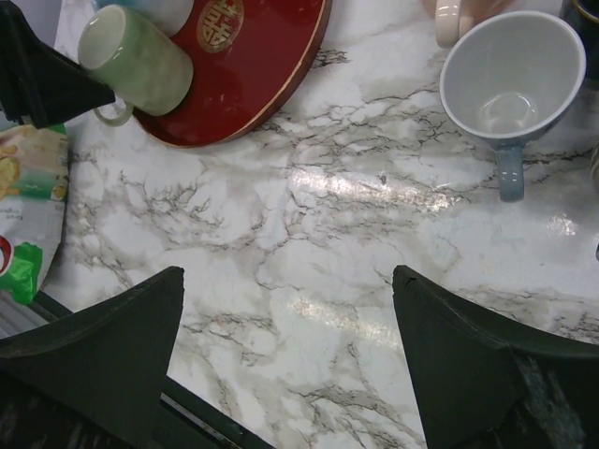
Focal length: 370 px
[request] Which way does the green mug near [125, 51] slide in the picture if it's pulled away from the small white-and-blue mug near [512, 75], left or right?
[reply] left
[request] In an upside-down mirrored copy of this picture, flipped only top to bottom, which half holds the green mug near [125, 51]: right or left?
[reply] left
